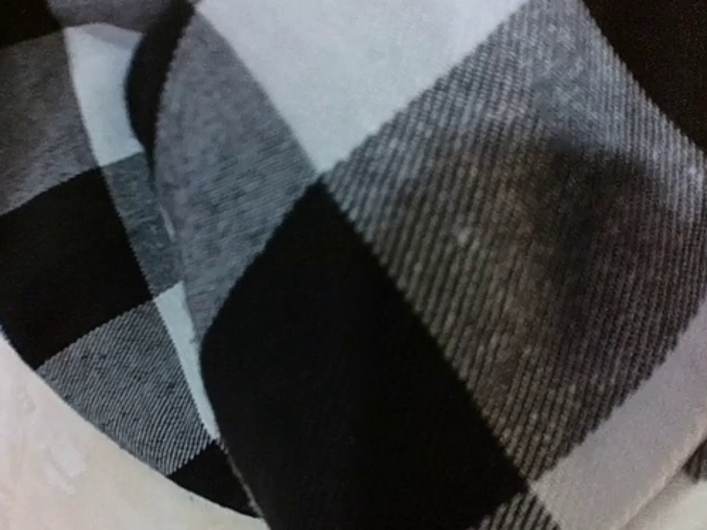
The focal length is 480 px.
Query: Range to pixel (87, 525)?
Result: Approximately 5.3 inches.
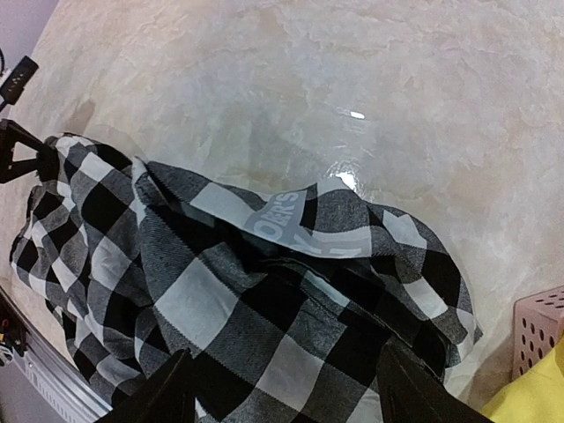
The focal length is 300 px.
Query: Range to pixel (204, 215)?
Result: Approximately 6.5 inches.
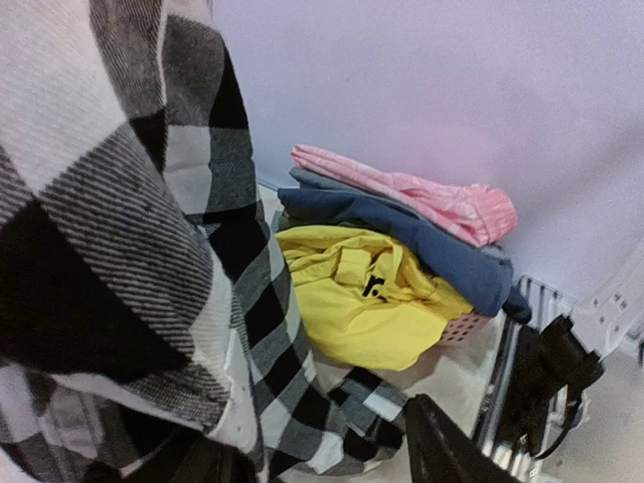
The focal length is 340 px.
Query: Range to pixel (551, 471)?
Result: Approximately 11.2 inches.
